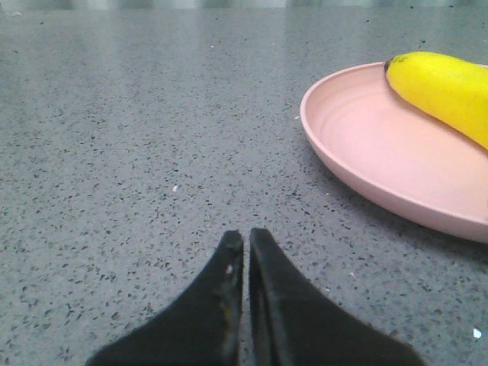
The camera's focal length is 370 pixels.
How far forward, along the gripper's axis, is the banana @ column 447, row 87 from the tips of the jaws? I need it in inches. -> The approach depth from the fingertips to the banana @ column 447, row 87 is about 5.8 in.
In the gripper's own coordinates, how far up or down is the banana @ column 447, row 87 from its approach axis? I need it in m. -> The up/down move of the end effector in its own frame that lines it up with the banana @ column 447, row 87 is 0.035 m up.
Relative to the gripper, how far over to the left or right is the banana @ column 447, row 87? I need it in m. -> Seen from the wrist camera, the banana @ column 447, row 87 is offset from the fingertips by 0.132 m right.
